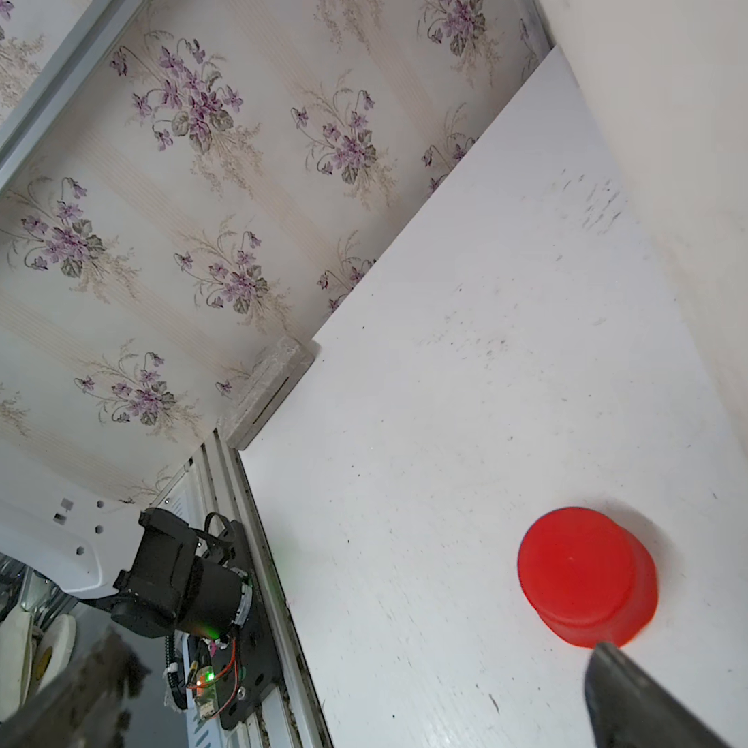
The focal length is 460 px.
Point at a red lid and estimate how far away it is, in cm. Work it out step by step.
Pixel: (588, 580)
Edge pixels: (544, 621), (629, 532)
Apparent span = sqrt((629 - 544)^2 + (621 - 532)^2) = 123 px
Real span ≈ 6.5 cm
Depth = focal length * real span / apparent span = 460 * 6.5 / 123 = 24.3 cm
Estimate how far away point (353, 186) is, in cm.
66.0
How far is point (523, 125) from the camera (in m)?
0.586
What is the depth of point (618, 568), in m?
0.245
